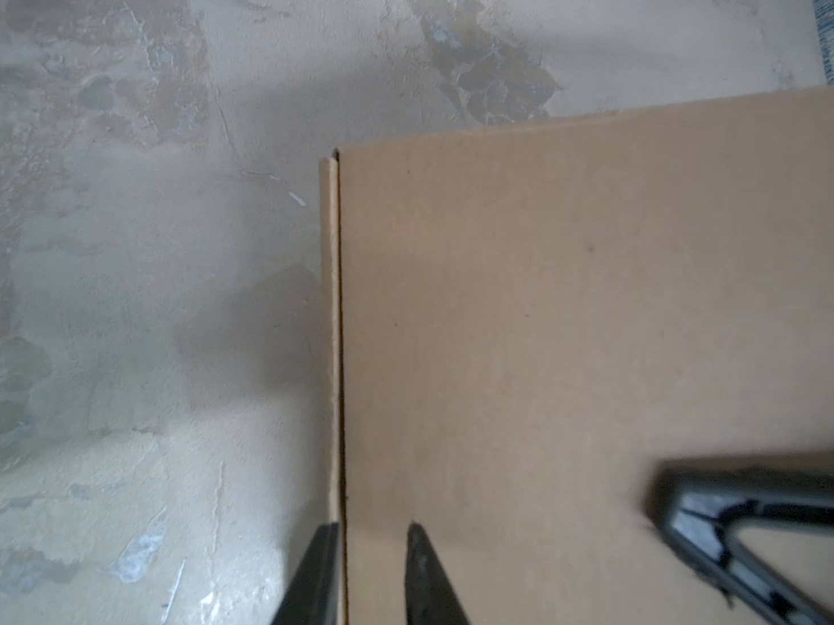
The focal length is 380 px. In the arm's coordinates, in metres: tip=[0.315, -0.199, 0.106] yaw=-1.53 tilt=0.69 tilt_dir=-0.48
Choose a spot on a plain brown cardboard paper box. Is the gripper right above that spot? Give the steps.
Plain brown cardboard paper box: pixel (616, 294)
Where the gripper would land: (328, 507)
Gap right in the picture ≈ 0.059 m
Gap up in the picture ≈ 0.060 m
Picture right, in the arm's axes = (cos(yaw), sin(yaw)) = (cos(-1.53), sin(-1.53)) = (0.041, -0.999)
Picture up, in the arm's axes = (-sin(yaw), cos(yaw)) = (0.999, 0.041)
Move = gap right × picture right + gap up × picture up = 0.059 × (0.041, -0.999) + 0.060 × (0.999, 0.041) = (0.062, -0.056) m
New position = tip + move = (0.315, -0.199) + (0.062, -0.056) = (0.377, -0.255) m
Length of the move = √(0.062² + (-0.056)²) = 0.084 m
Lined up (within 0.02 m)? 0.084 ≥ 0.02, so no
